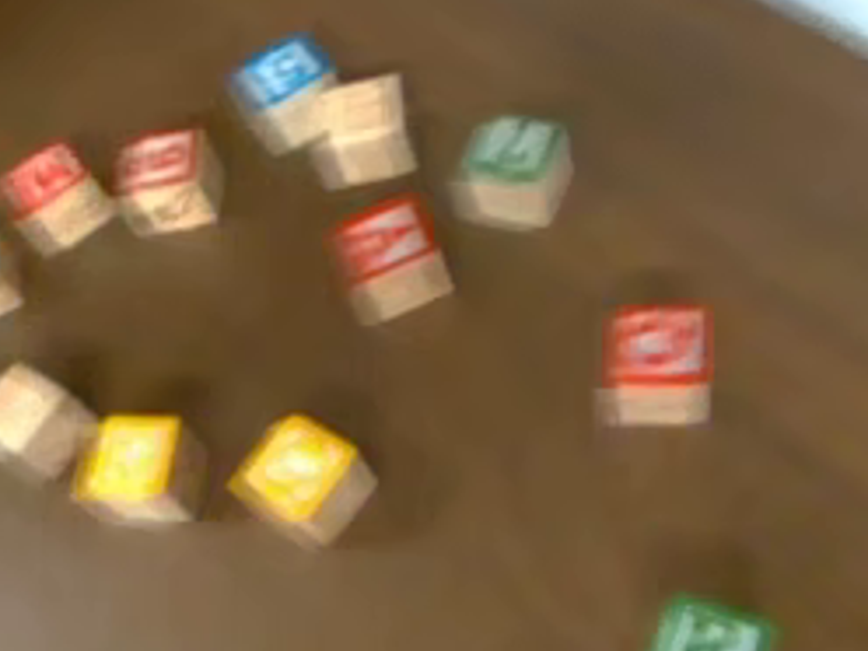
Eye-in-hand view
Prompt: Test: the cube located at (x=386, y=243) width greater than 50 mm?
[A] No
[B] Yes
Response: [A]

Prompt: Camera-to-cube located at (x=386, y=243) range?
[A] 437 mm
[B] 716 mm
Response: [A]

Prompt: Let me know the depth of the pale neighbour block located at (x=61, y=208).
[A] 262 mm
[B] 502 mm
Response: [B]

